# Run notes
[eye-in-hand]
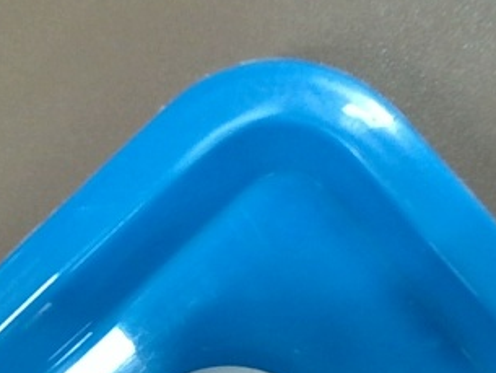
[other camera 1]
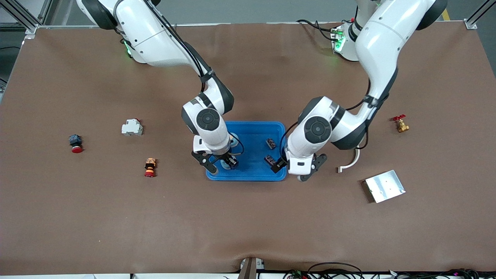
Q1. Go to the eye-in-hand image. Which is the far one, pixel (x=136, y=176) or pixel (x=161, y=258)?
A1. pixel (x=161, y=258)

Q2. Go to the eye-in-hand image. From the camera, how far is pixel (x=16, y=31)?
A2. About 0.186 m.

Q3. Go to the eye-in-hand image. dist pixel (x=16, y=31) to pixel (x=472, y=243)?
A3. I get 0.137 m.

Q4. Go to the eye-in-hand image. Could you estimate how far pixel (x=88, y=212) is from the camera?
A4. That's 0.144 m.

